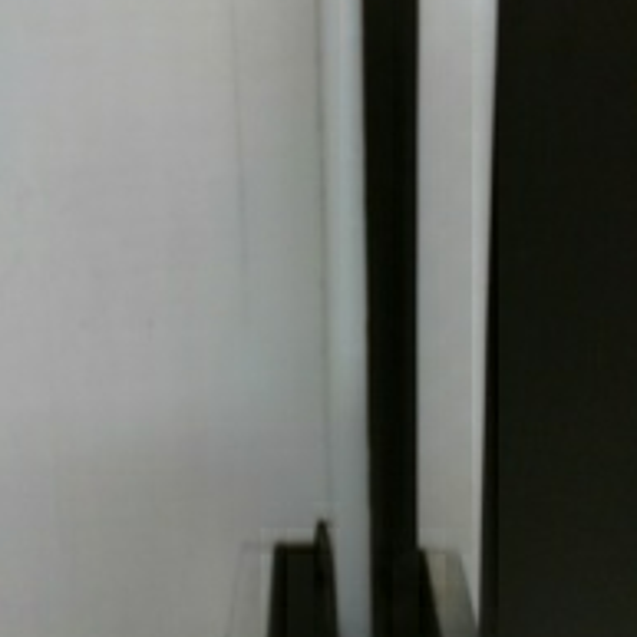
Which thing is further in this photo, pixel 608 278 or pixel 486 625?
pixel 486 625

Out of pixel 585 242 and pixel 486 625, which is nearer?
pixel 585 242

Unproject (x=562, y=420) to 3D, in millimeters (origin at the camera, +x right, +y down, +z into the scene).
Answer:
(89, 21, 192)

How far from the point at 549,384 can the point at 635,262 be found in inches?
1.42

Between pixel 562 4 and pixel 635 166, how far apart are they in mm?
39

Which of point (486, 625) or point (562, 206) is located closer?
point (562, 206)

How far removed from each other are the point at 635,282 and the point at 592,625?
80mm

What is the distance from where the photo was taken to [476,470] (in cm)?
19.7

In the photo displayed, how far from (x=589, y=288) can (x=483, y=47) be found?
6.0 cm

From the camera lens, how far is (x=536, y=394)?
191 mm

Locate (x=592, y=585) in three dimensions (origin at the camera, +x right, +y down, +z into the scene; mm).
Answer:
(106, 58, 203)

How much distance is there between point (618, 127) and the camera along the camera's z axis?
0.556 ft

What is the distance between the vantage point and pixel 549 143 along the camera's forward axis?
174 mm

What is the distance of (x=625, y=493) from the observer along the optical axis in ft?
0.636

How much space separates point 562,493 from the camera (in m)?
0.197

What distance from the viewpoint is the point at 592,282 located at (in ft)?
0.592

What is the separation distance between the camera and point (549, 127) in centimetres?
17.3

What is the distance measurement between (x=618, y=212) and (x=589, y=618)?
0.092 meters

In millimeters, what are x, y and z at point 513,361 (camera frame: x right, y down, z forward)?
(70, 9, 189)

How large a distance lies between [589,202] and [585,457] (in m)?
0.054

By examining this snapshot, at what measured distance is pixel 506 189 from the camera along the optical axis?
0.178 metres
